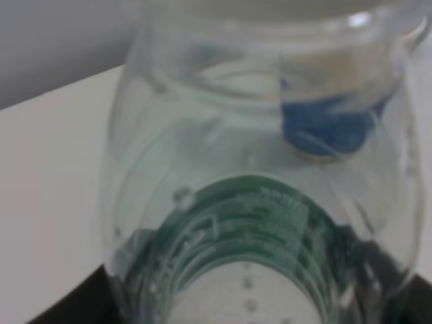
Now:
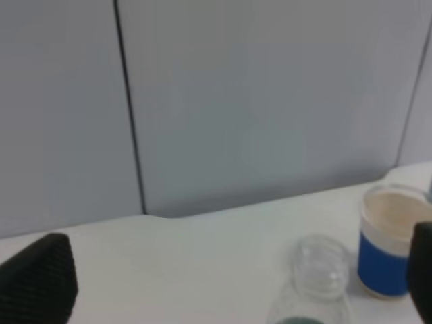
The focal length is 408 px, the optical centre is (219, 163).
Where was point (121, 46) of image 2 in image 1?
out of view
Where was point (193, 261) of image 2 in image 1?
[30, 149]
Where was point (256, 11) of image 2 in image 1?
out of view
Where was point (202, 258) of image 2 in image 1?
[49, 141]
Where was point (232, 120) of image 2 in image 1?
out of view
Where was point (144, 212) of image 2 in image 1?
out of view
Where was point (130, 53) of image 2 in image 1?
out of view
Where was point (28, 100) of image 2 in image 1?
out of view
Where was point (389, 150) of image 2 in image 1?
out of view
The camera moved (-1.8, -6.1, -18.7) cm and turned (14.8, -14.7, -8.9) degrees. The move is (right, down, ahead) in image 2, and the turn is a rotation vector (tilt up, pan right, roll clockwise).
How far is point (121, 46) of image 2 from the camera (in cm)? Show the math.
Match in image 1: out of view, so can't triangulate
Depth ≈ 43.2 cm
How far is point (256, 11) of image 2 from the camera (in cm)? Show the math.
Match in image 1: out of view, so can't triangulate
Depth ≈ 45.2 cm
